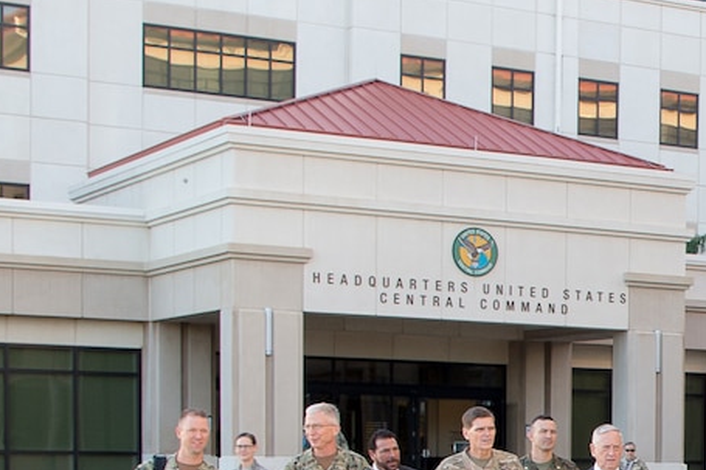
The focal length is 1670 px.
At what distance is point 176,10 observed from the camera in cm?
4006

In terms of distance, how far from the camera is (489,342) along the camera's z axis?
3792cm

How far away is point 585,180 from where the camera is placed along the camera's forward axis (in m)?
33.5

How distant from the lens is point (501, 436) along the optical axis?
37788mm

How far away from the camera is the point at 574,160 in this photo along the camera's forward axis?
33.9 metres

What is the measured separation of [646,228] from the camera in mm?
34112

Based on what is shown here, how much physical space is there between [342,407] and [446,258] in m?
6.18

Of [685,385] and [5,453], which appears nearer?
[5,453]

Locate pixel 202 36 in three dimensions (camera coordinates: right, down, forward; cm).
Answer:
(-361, -477, 4037)

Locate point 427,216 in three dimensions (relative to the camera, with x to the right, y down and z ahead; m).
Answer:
(1.43, -0.35, 31.90)

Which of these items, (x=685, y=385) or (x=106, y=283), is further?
(x=685, y=385)

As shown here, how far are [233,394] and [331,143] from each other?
504 centimetres

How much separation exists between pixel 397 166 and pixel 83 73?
10.2 meters

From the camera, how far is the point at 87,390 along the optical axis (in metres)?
33.9

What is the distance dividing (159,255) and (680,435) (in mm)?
11486

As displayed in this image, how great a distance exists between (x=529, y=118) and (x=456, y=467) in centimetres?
3450

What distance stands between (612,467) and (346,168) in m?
21.4

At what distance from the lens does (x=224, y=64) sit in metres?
40.5

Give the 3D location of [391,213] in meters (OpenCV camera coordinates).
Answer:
(0.74, -0.41, 31.57)

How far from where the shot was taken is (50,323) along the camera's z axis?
3345 centimetres
